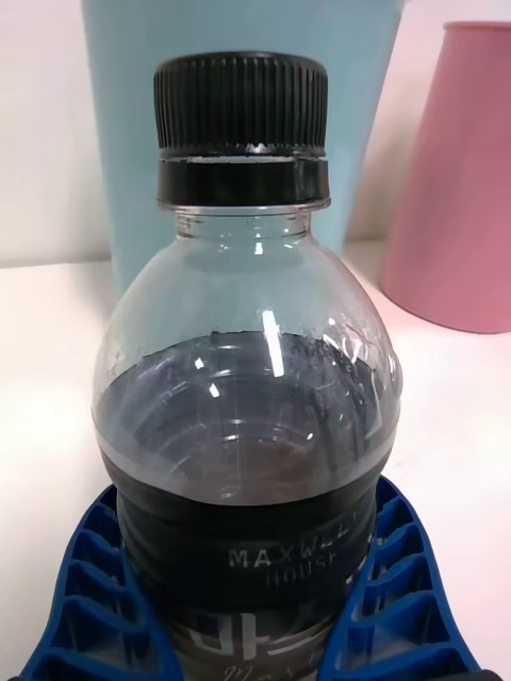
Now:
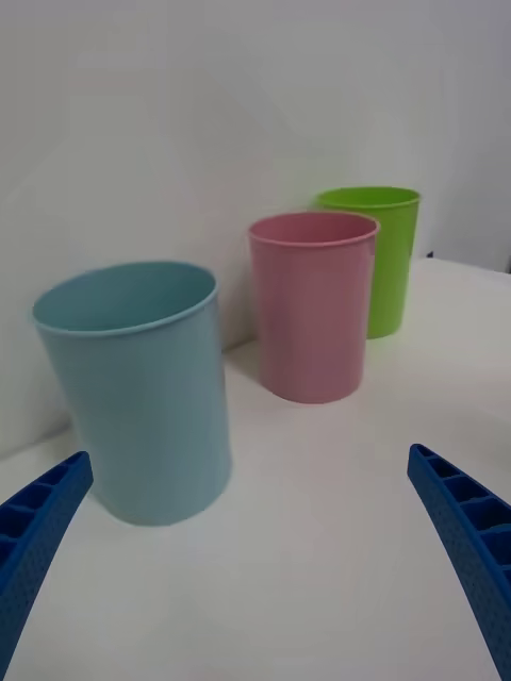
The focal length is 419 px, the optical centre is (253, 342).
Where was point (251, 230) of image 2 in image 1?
[452, 33]
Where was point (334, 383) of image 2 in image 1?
[494, 307]
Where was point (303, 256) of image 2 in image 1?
out of view
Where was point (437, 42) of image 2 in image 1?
out of view
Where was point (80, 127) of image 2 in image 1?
out of view
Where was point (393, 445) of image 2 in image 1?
out of view
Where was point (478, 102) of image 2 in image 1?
out of view
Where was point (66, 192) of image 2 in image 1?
out of view
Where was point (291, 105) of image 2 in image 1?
out of view
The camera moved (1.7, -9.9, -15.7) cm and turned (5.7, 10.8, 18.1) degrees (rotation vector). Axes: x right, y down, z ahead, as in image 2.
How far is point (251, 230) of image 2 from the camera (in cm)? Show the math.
Match in image 1: (452, 33)
Lens distortion: small
With the camera's turn undone = (452, 33) rotated by (-5.7, -10.8, -18.1) degrees = (268, 76)
Shift in y = 76 − 230 = -154 px
Pixels from centre = 76 − 342 = -266 px
Depth = (focal length × move down − pixels from centre × move ahead) / shift = (419 × (-9.9) − (-266) × (-15.7)) / (-154) = (-4148.1 − 4176.2) / (-154) = -8324.3 / (-154) = 54.1 cm
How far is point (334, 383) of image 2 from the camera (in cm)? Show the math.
Match in image 1: (494, 307)
Lens distortion: small
With the camera's turn undone = (494, 307) rotated by (-5.7, -10.8, -18.1) degrees = (383, 294)
Shift in y = 294 − 383 = -89 px
Pixels from centre = 294 − 342 = -48 px
Depth = (focal length × move down − pixels from centre × move ahead) / shift = (419 × (-9.9) − (-48) × (-15.7)) / (-89) = (-4148.1 − 753.6) / (-89) = -4901.7 / (-89) = 55.1 cm
